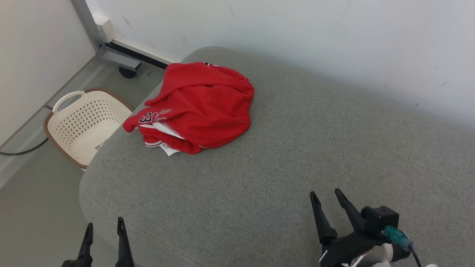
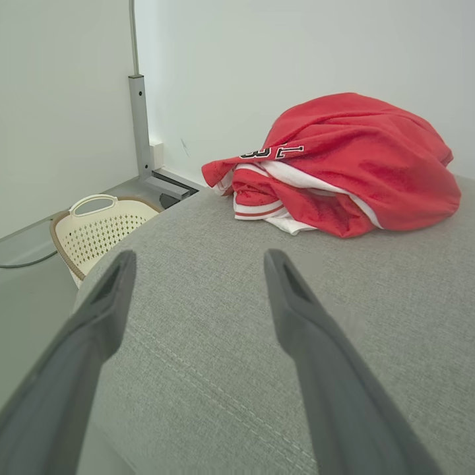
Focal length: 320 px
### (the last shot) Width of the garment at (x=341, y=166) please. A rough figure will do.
10 inches

